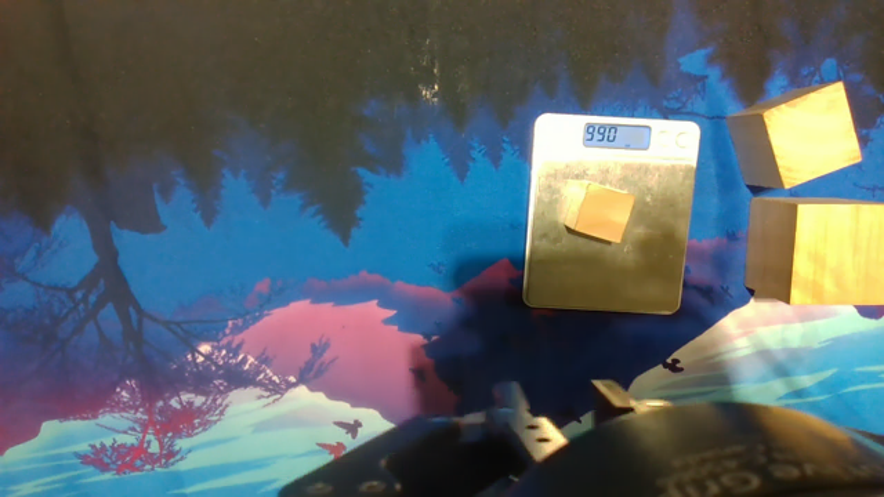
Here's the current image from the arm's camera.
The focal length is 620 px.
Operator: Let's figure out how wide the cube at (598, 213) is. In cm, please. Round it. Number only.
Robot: 3
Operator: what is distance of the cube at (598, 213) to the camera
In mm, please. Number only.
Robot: 371
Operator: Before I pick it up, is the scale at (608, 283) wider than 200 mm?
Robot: no
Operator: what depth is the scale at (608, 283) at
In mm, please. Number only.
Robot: 415
